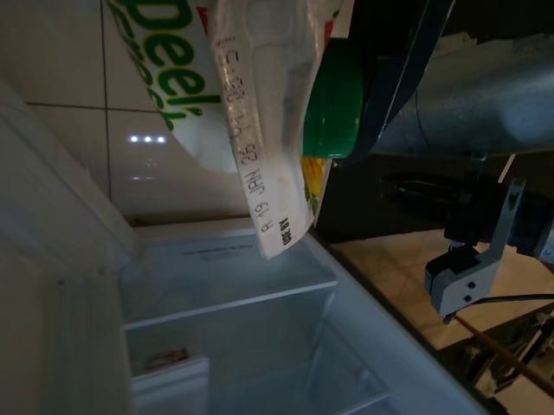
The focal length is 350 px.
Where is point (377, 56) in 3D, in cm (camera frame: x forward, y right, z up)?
(7.2, 2.1, 3.0)

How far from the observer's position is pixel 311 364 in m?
0.659

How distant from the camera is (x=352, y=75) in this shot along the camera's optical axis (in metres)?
0.076

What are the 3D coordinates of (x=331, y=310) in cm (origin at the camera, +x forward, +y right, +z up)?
(67.5, 10.4, -20.8)

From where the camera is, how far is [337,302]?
663mm

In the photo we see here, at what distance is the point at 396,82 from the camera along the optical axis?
0.241 feet

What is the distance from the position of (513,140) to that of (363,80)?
0.241 meters

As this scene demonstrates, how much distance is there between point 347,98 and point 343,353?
0.640 meters

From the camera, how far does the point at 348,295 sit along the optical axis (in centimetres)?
64.1

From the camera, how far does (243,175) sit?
7.3 centimetres

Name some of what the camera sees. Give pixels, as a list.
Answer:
- empty fridge shelf [233,298]
- carton [250,104]

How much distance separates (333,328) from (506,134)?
0.503 metres

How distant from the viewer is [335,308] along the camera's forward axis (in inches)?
26.26

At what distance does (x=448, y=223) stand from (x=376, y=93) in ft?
0.894

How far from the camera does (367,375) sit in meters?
0.583
